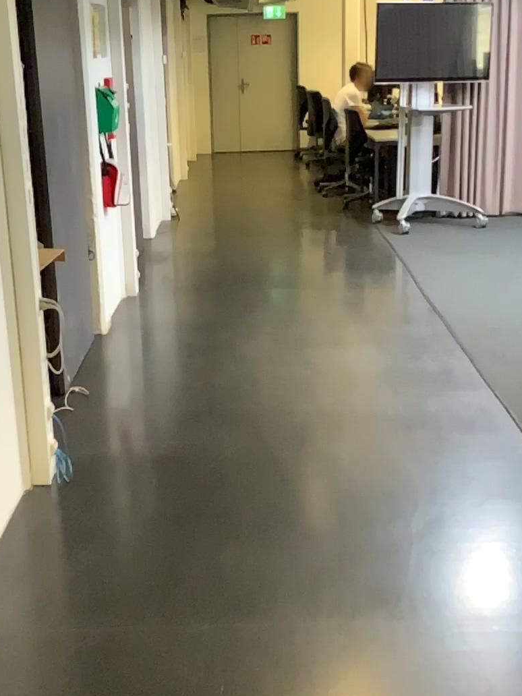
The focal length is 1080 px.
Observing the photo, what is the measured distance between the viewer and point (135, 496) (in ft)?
13.0

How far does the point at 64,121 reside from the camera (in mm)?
4916

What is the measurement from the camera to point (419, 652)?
114 inches

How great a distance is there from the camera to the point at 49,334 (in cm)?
428

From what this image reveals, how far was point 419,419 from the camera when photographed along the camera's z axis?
466 cm

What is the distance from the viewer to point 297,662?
286 cm

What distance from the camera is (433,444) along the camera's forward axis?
4.38 meters

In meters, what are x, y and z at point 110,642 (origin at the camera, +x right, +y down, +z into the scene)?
(-0.42, 0.82, 2.97)

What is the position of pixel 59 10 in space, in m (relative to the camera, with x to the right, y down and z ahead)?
(-0.90, -1.51, 4.82)

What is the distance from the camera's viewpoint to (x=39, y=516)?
3771mm

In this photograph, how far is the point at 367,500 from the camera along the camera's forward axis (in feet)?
12.7
